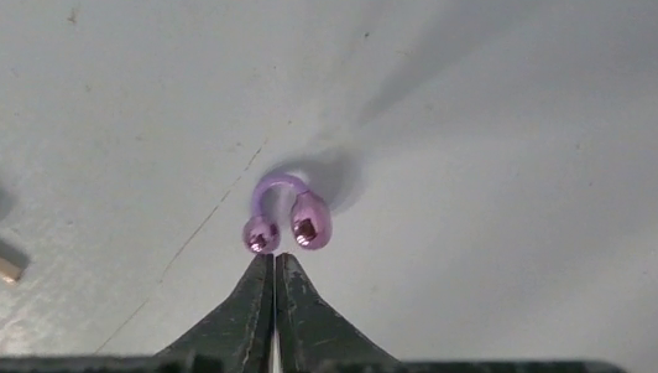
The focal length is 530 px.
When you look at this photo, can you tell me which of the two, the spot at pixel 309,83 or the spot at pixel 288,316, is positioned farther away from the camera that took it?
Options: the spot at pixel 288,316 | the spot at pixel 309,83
the spot at pixel 309,83
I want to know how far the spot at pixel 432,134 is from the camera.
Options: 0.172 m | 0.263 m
0.172 m
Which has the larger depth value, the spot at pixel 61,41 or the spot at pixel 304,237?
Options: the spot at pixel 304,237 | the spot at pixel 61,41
the spot at pixel 304,237
